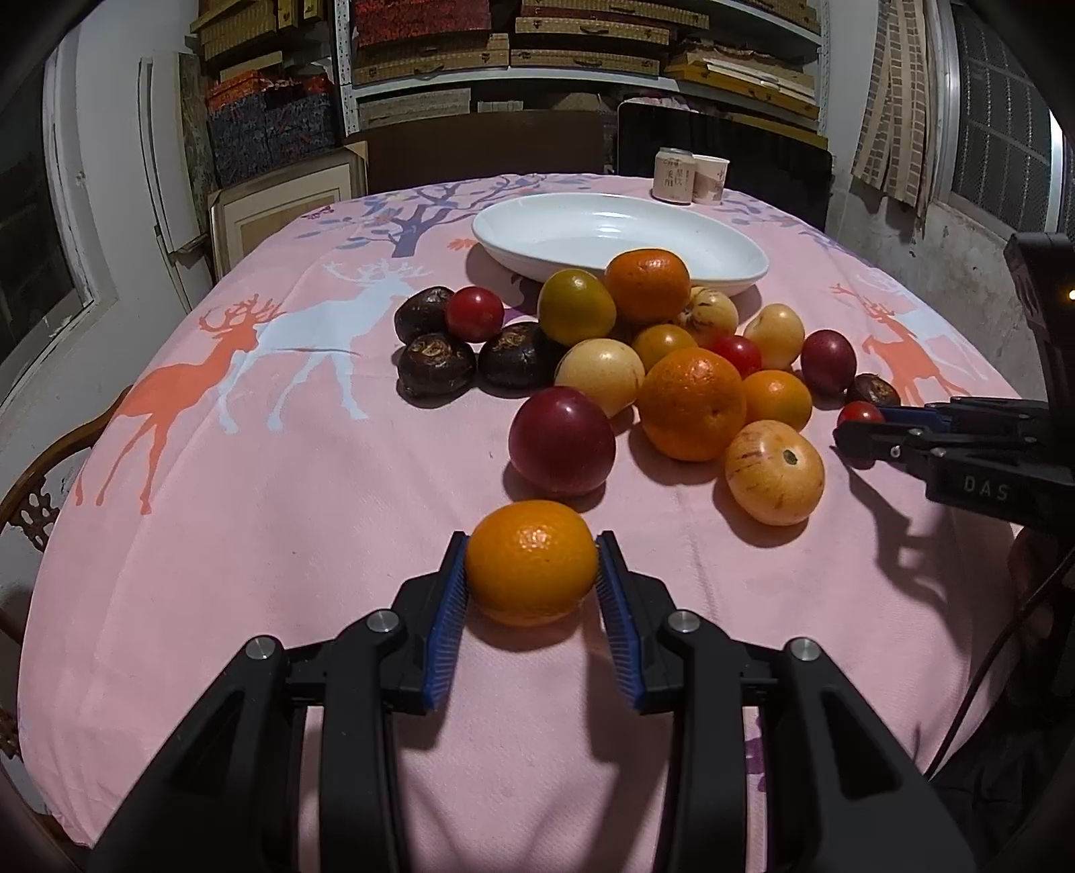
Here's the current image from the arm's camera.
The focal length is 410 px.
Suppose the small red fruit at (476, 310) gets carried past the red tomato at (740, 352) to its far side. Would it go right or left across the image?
Right.

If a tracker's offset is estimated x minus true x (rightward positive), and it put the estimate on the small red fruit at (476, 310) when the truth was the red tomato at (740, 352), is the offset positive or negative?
Negative.

